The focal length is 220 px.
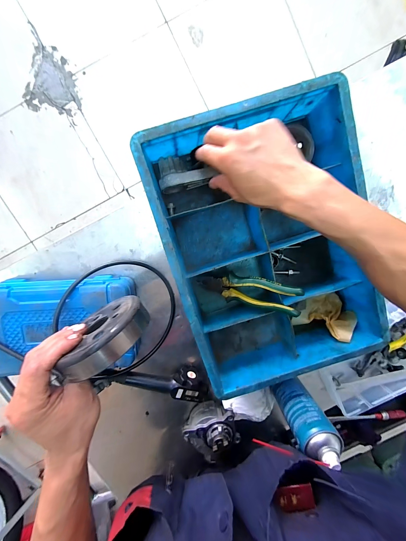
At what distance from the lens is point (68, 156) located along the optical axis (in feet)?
3.690

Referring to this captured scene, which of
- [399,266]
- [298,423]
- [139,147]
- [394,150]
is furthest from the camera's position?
[394,150]

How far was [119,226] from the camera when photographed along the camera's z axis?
16.15 inches

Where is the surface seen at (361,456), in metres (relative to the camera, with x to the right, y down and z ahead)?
(0.411, 0.481, 0.581)

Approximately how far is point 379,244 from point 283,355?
0.884 feet

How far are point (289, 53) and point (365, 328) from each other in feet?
4.563

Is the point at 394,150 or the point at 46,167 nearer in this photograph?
the point at 394,150

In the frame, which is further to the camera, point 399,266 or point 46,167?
point 46,167

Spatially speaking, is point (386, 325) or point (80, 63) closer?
point (386, 325)

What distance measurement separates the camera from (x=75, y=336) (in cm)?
24.4

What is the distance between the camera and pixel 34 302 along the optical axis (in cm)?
35.5

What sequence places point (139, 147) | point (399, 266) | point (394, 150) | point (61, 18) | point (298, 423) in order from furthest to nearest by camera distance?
point (61, 18)
point (394, 150)
point (298, 423)
point (139, 147)
point (399, 266)

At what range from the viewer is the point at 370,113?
15.79 inches

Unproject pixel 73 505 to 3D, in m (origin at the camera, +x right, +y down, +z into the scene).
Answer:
(-0.142, 0.258, 0.249)

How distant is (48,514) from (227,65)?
155.7 centimetres

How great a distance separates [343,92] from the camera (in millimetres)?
303

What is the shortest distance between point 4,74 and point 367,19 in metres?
1.724

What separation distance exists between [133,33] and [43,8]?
38.9cm

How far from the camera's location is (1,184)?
43.37 inches

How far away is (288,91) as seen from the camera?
298mm

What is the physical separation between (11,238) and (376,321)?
1.519 m

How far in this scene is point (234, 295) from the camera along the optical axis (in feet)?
1.273

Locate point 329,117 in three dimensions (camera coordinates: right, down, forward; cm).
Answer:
(19.4, -23.5, 33.5)
